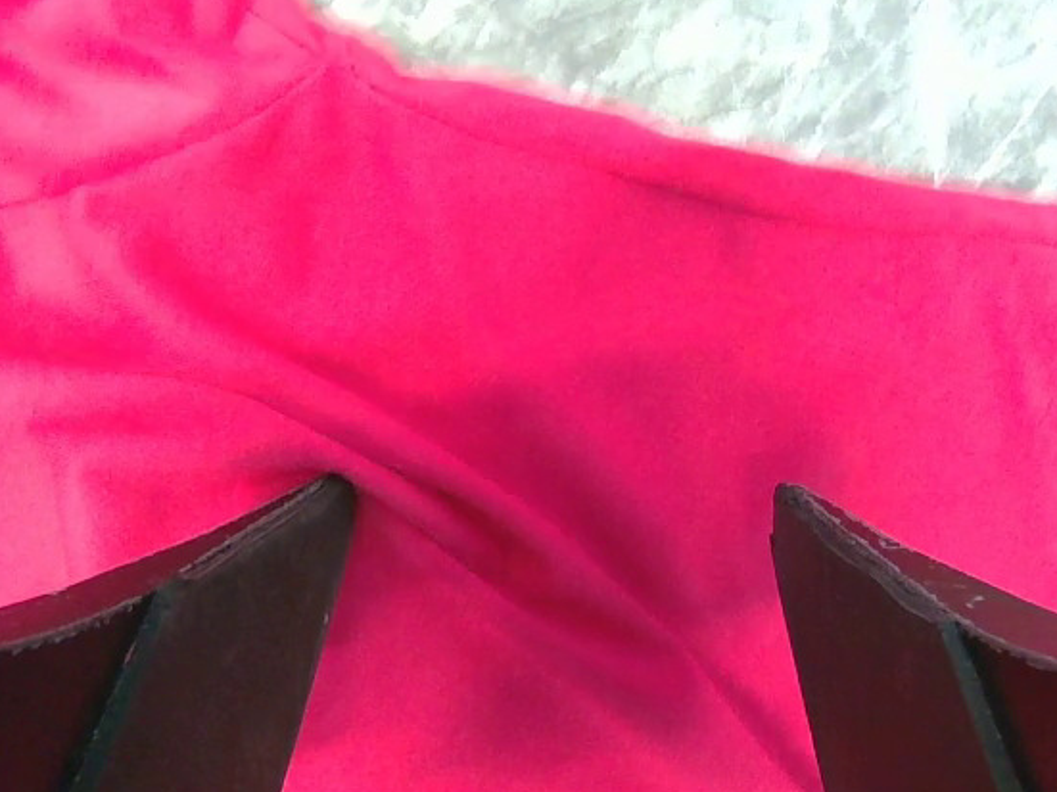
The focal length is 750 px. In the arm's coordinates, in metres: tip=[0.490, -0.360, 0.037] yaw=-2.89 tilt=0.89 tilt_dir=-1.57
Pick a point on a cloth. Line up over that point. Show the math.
Cloth: at (277, 259)
Going straight down, the gripper lands at: (543, 488)
Gap right in the image ≈ -0.053 m
Gap up in the image ≈ 0.044 m
Image right, in the arm's axes = (cos(yaw), sin(yaw)) = (cos(-2.89), sin(-2.89)) = (-0.969, -0.249)
Image up, in the arm's axes = (-sin(yaw), cos(yaw)) = (0.249, -0.969)
Move = gap right × image right + gap up × image up = -0.053 × (-0.969, -0.249) + 0.044 × (0.249, -0.969) = (0.062, -0.029) m
Goal = tip + move = (0.490, -0.360) + (0.062, -0.029) = (0.552, -0.389) m
Distance to move = √(0.062² + (-0.029)²) = 0.068 m
Already lined up (within 0.02 m)? 0.068 ≥ 0.02, so no
